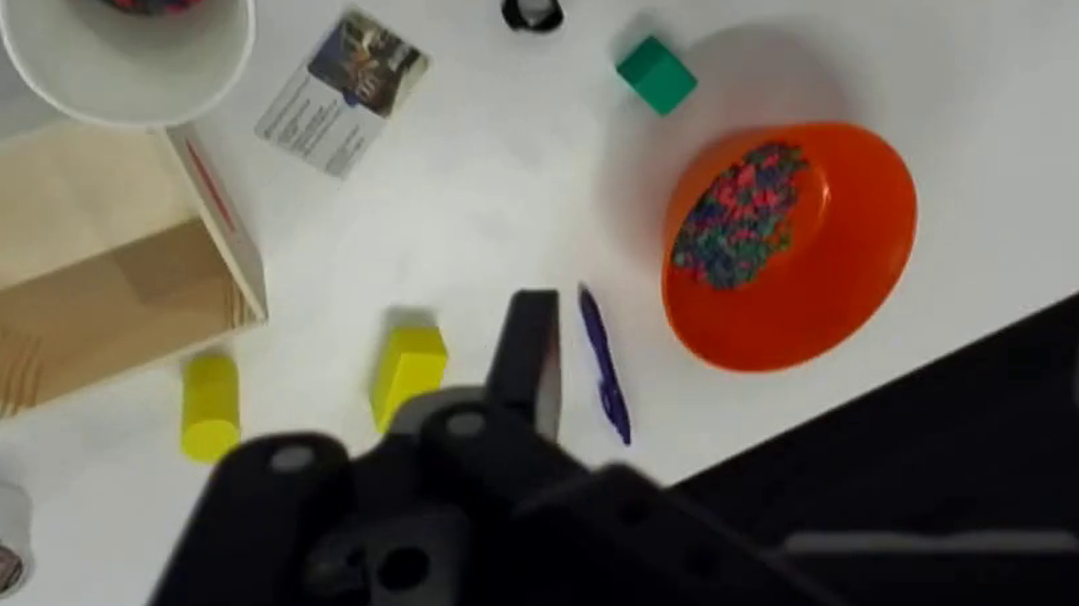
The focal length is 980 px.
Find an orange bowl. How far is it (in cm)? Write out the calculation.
Pixel: (835, 303)
Endpoints: (664, 247), (913, 247)
Span in pixels = 913 − 664 = 249 px
Actual span ≈ 16.1 cm
Distance from the camera = focal length × actual span ÷ span in pixels = 980 × 16.1 ÷ 249 = 63.4 cm
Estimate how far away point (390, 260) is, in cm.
56.8
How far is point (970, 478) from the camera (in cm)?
226.2
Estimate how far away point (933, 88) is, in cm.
66.1
